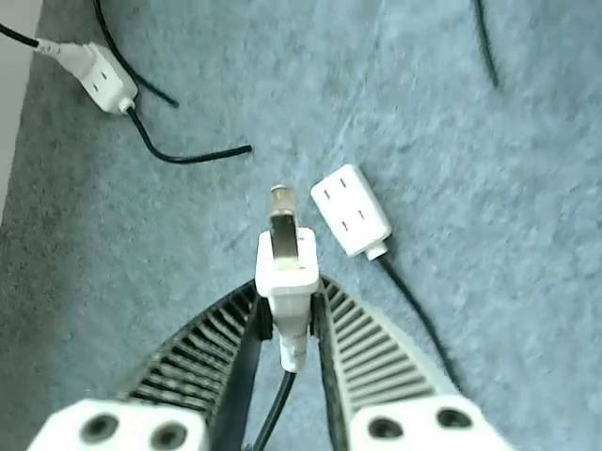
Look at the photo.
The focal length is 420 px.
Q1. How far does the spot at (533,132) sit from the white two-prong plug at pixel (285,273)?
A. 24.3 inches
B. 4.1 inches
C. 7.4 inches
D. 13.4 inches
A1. C

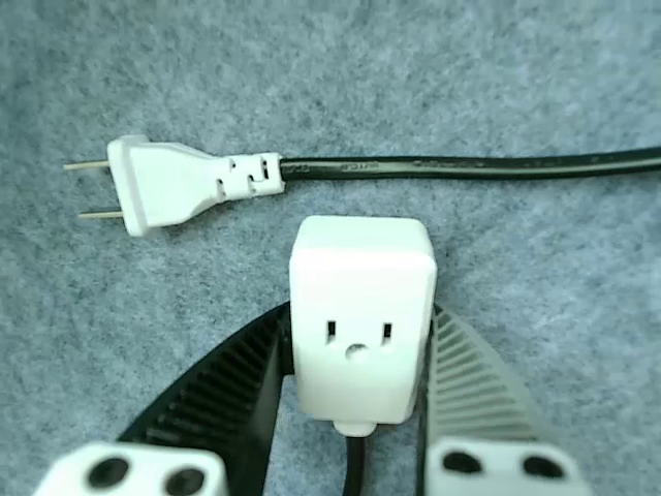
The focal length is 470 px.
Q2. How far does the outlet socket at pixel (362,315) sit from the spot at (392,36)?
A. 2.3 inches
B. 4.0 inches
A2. A

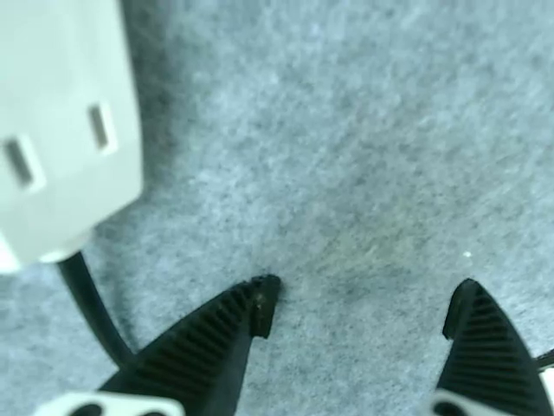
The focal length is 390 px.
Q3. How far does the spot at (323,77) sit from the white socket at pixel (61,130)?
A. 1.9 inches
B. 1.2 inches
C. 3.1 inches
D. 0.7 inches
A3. A

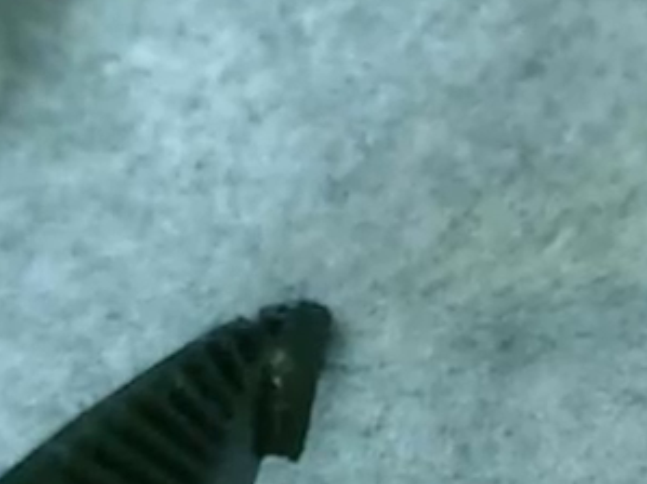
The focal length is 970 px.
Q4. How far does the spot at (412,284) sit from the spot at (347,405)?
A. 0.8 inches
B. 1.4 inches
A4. A

